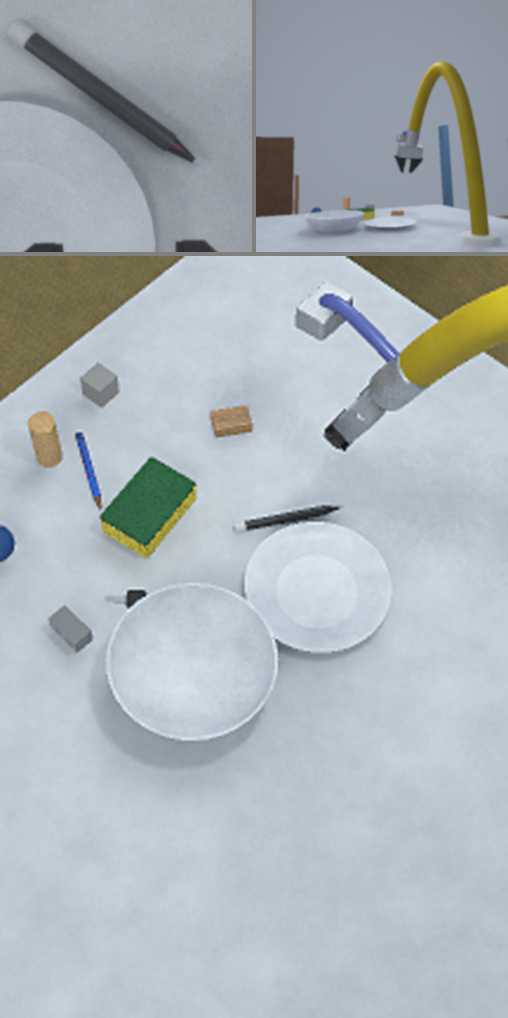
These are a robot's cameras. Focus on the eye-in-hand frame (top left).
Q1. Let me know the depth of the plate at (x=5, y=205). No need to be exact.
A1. The plate at (x=5, y=205) sits about 0.29 meters away.

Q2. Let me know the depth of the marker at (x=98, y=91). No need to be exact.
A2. The marker at (x=98, y=91) sits about 0.27 meters away.

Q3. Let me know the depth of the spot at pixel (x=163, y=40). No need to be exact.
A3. The spot at pixel (x=163, y=40) sits about 0.28 meters away.

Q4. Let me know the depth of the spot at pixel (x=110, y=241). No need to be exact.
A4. The spot at pixel (x=110, y=241) sits about 0.28 meters away.

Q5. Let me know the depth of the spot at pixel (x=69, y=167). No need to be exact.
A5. The spot at pixel (x=69, y=167) sits about 0.28 meters away.

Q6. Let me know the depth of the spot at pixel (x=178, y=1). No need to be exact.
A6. The spot at pixel (x=178, y=1) sits about 0.27 meters away.

